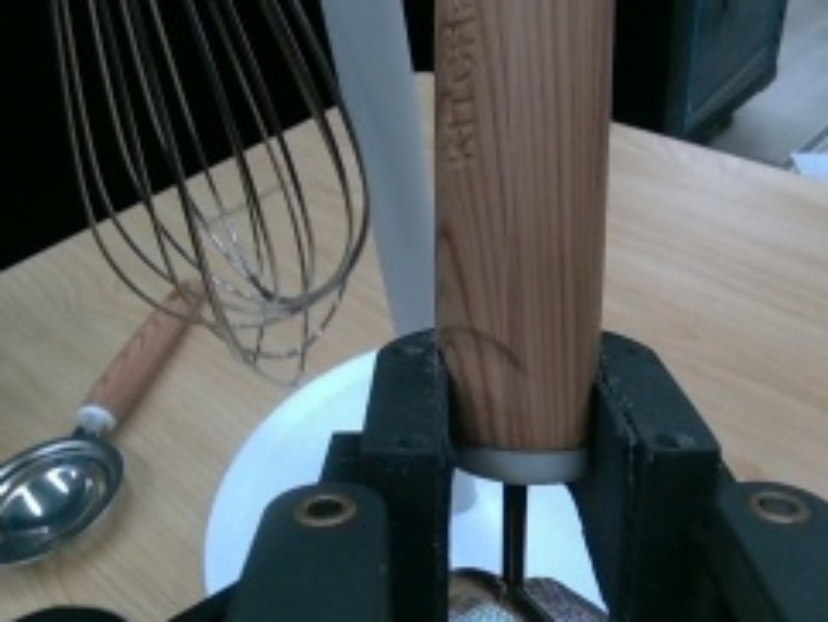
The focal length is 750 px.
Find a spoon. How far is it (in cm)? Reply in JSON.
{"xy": [49, 490], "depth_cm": 33.4}
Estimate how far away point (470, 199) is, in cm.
9.0
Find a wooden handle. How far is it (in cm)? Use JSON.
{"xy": [525, 11], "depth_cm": 8.4}
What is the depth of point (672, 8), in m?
1.43
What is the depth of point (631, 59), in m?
1.53
